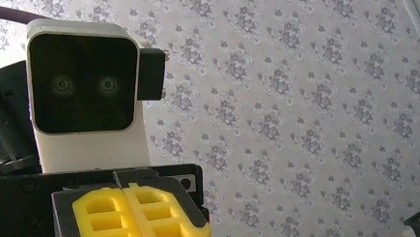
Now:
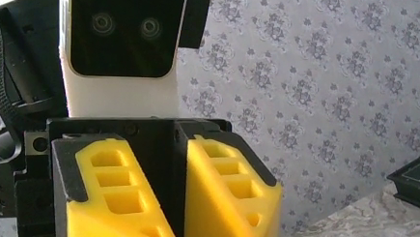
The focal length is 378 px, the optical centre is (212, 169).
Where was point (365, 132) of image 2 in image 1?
[379, 177]
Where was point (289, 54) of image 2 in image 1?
[295, 106]
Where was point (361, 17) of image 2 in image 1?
[363, 67]
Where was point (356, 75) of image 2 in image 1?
[364, 122]
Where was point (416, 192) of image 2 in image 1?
out of view
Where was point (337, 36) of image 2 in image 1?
[341, 86]
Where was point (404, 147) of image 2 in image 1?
out of view
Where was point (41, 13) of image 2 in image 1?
moved
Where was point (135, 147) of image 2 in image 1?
hidden
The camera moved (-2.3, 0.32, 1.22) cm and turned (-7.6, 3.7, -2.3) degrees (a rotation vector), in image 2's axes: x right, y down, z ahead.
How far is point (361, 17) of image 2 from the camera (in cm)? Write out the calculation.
Match in image 1: (363, 67)
Lens distortion: small
Without the rotation = (363, 67) rotated by (7.6, -3.7, 2.3) degrees = (346, 20)
Shift in x = 346 − 361 = -15 px
Pixels from centre = 346 − 212 = 134 px
Depth = (focal length × move right − pixels from centre × move ahead) ÷ shift = (378 × (-2.3) − 134 × 1.22) ÷ (-15) = (-869.4 − 163.48) ÷ (-15) = -1032.88 ÷ (-15) = 68.9 cm
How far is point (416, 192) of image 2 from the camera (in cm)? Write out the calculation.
Match in image 1: out of view, so can't triangulate
Depth ≈ 60.6 cm
